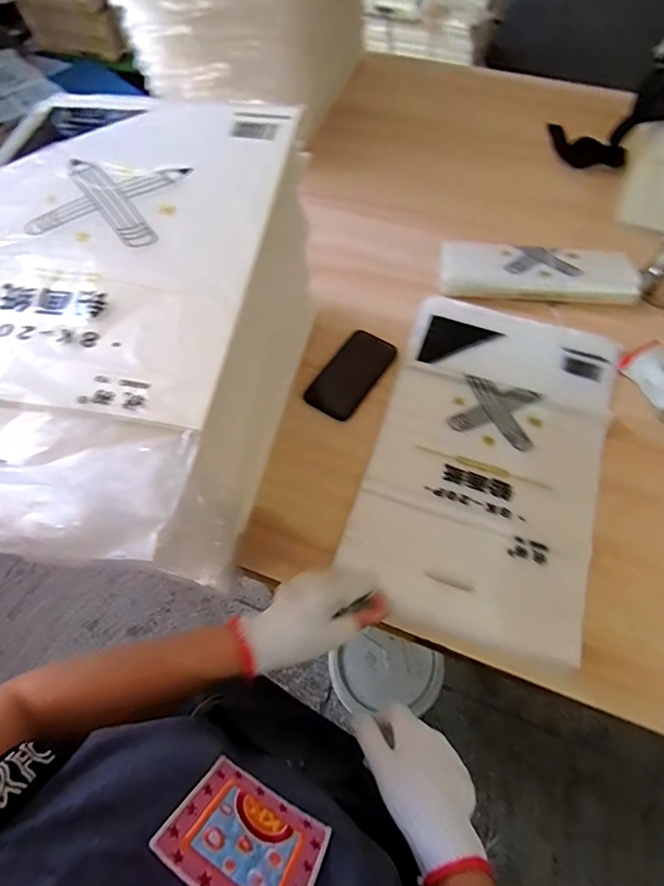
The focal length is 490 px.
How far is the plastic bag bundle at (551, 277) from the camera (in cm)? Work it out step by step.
Edge pixels: (438, 269), (640, 278)
True span across the view ≈ 31.5 cm
Span in pixels = √((640 − 438)² + (278 − 269)²) = 202 px
Distance from the camera = focal length × true span / span in pixels = 490 × 31.5 / 202 = 76.4 cm
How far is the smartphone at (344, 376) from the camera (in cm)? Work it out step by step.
Edge pixels: (379, 338), (322, 413)
True span across the view ≈ 13.8 cm
Span in pixels = √((379 − 322)² + (413 − 338)²) = 94 px
Distance from the camera = focal length × true span / span in pixels = 490 × 13.8 / 94 = 71.9 cm
